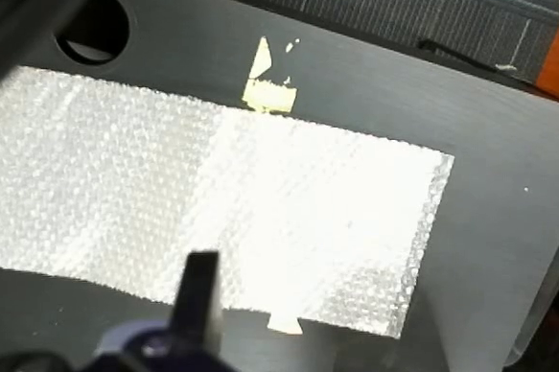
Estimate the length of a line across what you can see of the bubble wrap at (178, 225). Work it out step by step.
True size: about 22.0 cm
Opposite edges: (164, 301), (203, 102)
Size in the image = sqrt((203 - 164)^2 + (301 - 102)^2) = 203 px
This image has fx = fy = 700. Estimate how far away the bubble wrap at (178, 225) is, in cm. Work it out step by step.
Distance from the camera = focal length * true size / size in the image = 700 * 22.0 / 203 = 75.9 cm
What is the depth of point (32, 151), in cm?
70.4
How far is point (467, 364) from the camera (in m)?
0.821
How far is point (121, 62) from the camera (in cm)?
68.3
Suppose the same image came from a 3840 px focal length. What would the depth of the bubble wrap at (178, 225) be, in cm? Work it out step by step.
Distance from the camera = focal length * true size / size in the image = 3840 * 22.0 / 203 = 416.2 cm
